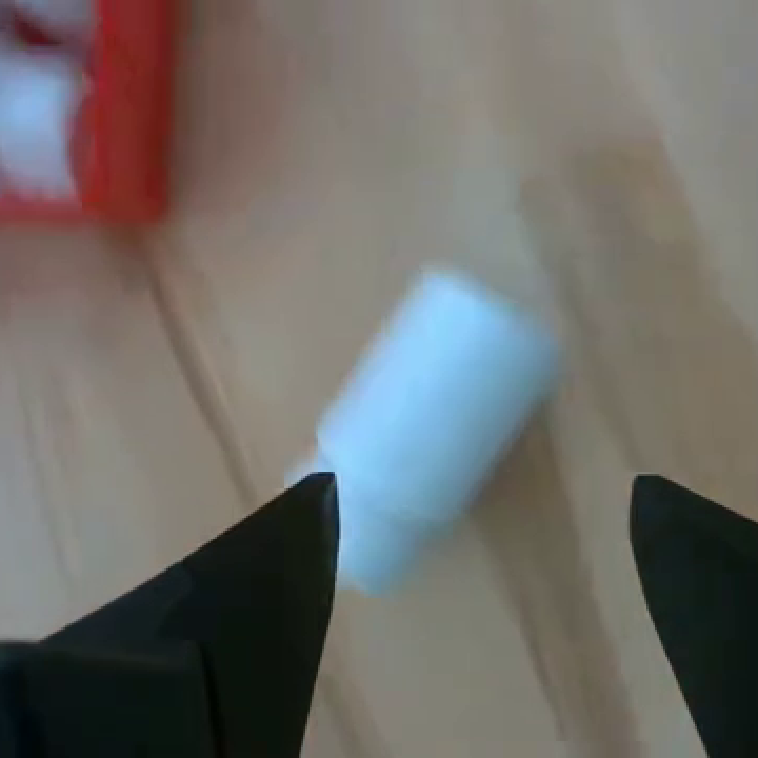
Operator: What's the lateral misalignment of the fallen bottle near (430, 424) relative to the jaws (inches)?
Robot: left: 0.4
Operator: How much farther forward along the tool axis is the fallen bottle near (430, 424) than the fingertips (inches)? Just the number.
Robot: 2.0
